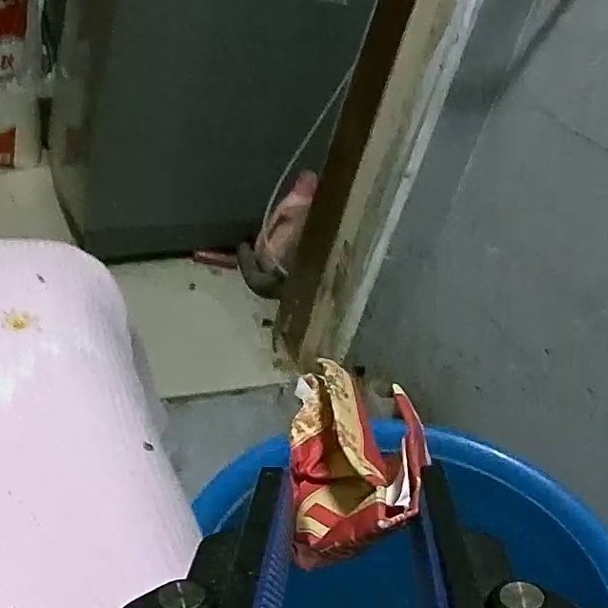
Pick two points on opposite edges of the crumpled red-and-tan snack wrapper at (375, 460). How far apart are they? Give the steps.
True size ≈ 2.8 cm
Endpoints: (289, 464), (426, 458)
Size in the image = sqrt((426 - 289)^2 + (464 - 458)^2) = 137 px
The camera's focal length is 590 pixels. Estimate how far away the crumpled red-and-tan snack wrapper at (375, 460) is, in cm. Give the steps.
Distance from the camera = focal length * true size / size in the image = 590 * 2.8 / 137 = 12.1 cm
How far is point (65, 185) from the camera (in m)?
1.149
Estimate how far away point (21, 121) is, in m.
1.260
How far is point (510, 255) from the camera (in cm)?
79.3
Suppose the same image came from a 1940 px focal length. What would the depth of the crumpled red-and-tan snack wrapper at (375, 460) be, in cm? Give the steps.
Distance from the camera = focal length * true size / size in the image = 1940 * 2.8 / 137 = 39.6 cm
